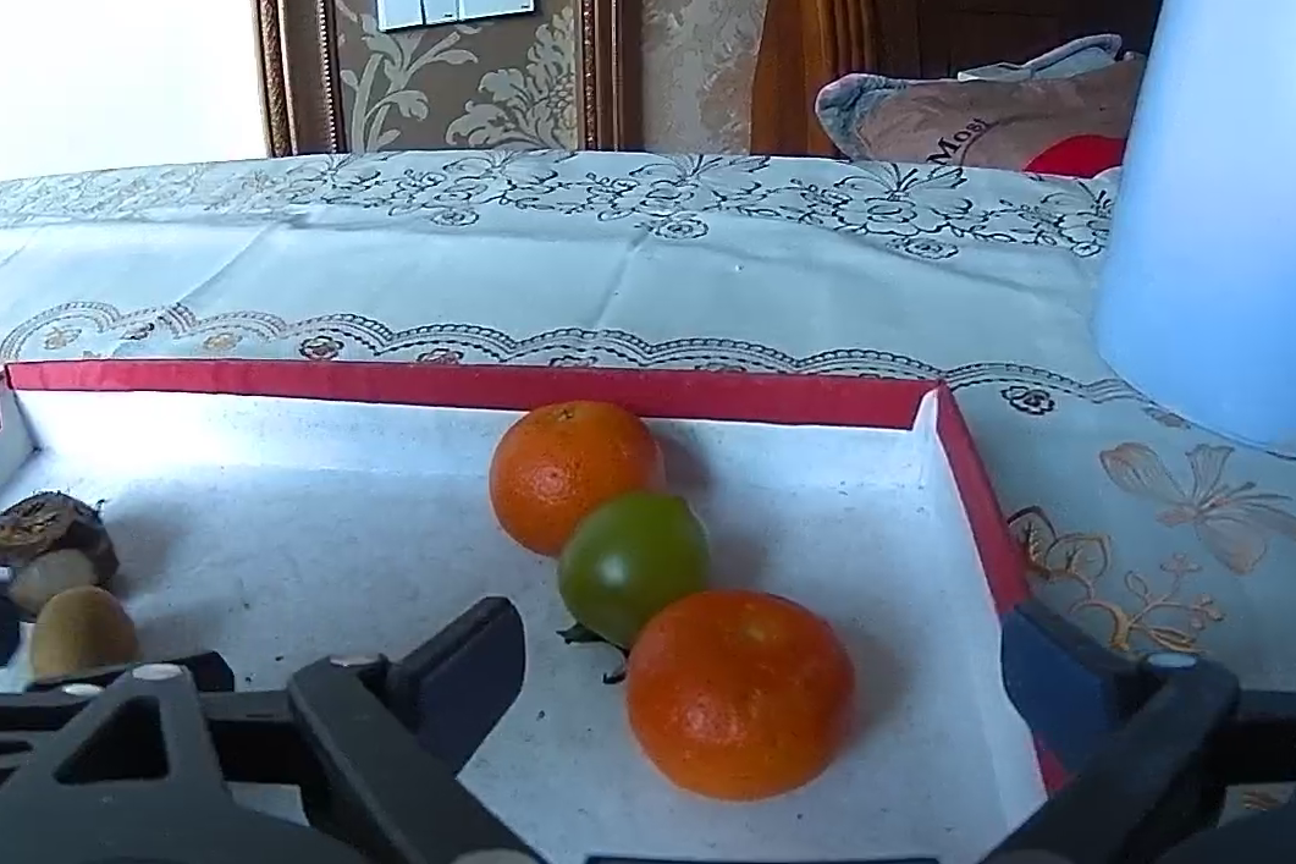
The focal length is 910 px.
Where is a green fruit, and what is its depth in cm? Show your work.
Position in the image: (637, 556)
Edges: (570, 610), (693, 515)
Size in the image = sqrt((693 - 570)**2 + (610 - 515)**2) = 155 px
Physical size ~ 3.4 cm
Distance from the camera = focal length * physical size / size in the image = 910 * 3.4 / 155 = 20.0 cm
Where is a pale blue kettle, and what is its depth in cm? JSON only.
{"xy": [1294, 242], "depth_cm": 26.5}
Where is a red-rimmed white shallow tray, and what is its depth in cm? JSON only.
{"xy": [290, 512], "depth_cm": 23.4}
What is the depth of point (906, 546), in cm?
23.2
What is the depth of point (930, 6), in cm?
118.0
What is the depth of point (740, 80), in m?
1.192
